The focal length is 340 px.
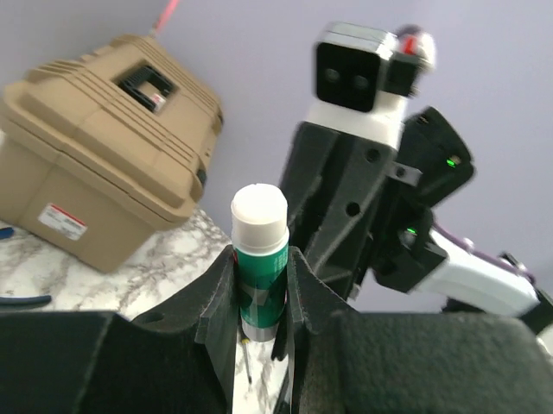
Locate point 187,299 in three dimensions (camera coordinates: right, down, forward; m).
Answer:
(-0.024, 0.023, 0.086)

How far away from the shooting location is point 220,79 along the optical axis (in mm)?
775

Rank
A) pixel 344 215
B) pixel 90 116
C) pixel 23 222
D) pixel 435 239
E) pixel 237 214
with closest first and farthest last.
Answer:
pixel 237 214, pixel 344 215, pixel 435 239, pixel 90 116, pixel 23 222

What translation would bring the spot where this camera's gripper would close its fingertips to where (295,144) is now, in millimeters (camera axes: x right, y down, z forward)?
(16, -58, 48)

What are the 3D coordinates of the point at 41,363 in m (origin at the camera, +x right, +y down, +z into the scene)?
(-0.022, 0.014, 0.030)

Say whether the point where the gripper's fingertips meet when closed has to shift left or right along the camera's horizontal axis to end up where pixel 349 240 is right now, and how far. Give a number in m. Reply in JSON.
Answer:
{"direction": "right", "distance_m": 0.048}

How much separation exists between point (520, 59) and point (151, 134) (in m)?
0.656

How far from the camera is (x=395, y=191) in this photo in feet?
0.689

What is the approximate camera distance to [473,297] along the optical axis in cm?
38.8

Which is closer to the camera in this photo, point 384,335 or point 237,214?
point 384,335

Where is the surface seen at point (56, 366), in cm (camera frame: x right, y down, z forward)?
(-2.1, 1.5, 3.2)

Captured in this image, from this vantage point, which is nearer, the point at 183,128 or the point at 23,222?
the point at 23,222

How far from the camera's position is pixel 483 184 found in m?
0.697

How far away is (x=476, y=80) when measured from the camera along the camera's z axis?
2.098ft

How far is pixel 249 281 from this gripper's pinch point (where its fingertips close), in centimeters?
2.8

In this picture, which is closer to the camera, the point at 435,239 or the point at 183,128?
the point at 435,239

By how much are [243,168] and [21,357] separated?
81.1cm

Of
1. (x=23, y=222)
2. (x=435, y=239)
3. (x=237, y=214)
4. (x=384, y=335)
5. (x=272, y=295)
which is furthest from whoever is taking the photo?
(x=23, y=222)

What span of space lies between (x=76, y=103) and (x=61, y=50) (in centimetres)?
32.0

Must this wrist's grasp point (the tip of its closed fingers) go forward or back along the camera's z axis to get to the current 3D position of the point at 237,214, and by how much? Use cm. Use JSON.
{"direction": "back", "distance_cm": 4.5}

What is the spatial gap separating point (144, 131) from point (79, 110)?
83 millimetres

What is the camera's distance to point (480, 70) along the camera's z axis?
2.074 ft

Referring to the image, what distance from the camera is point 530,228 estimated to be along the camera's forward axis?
707 mm

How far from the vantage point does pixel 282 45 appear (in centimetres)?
71.9

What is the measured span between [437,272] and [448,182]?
11.8 cm

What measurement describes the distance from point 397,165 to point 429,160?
6.4cm

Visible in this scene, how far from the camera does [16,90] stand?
0.370 metres
